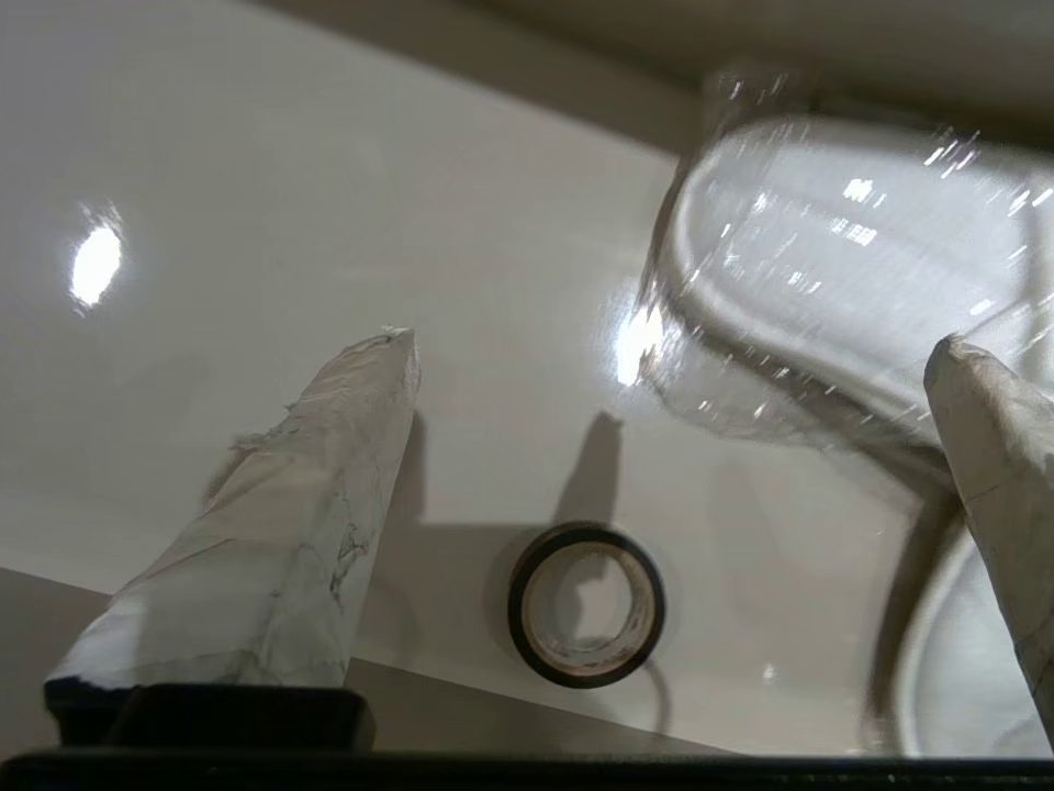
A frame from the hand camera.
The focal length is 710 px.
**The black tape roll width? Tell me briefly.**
I'd estimate 2.5 inches.

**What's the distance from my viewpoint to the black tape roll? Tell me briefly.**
I'd estimate 11.1 inches.

